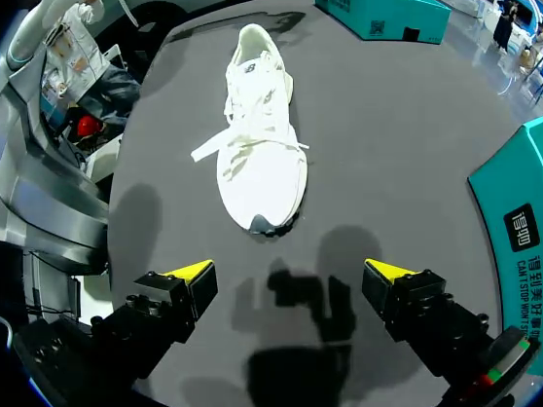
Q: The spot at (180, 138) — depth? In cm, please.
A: Approx. 32.7 centimetres.
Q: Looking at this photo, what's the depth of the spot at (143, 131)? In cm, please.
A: Approx. 36.3 centimetres.
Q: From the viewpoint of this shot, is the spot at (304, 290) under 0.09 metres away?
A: No.
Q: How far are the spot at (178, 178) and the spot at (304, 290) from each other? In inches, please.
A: Approx. 9.5 inches.
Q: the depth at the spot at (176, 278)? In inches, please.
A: Approx. 3.1 inches.
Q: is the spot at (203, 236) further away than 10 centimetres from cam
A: Yes.
